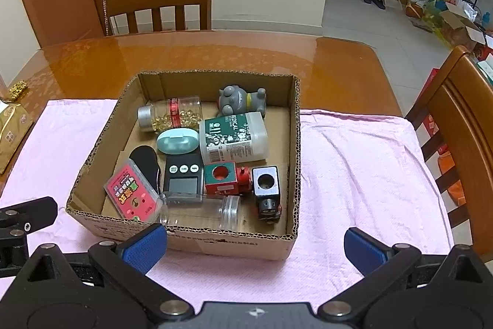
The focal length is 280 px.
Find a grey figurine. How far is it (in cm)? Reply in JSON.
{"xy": [233, 101], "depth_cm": 38.4}
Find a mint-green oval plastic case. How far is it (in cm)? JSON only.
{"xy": [174, 141], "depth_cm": 35.4}
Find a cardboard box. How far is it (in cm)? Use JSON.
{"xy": [90, 206], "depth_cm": 29.8}
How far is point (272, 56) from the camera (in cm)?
54.7
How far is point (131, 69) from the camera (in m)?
0.52
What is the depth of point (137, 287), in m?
0.06
